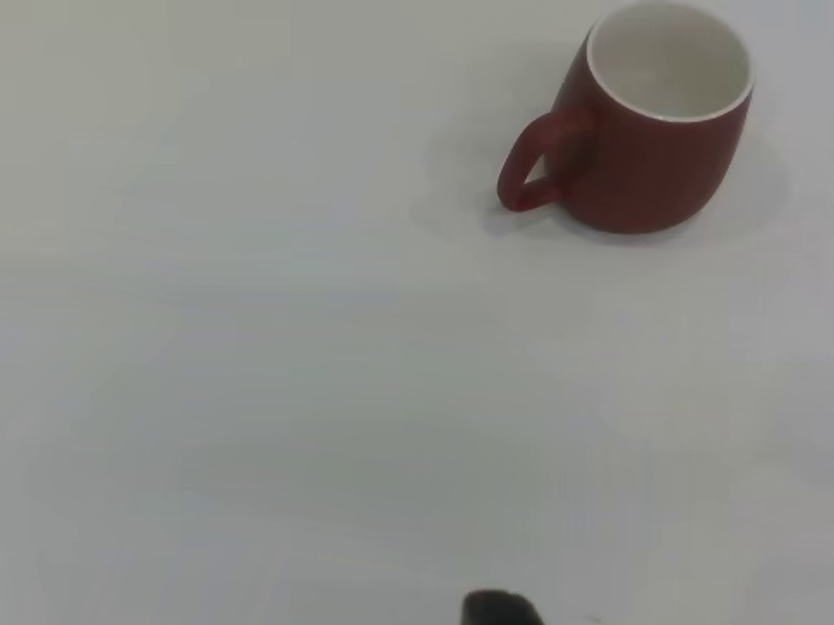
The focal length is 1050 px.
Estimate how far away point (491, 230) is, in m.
0.56
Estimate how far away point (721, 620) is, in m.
0.47
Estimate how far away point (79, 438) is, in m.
0.51
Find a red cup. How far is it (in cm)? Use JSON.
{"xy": [651, 129], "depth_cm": 49.2}
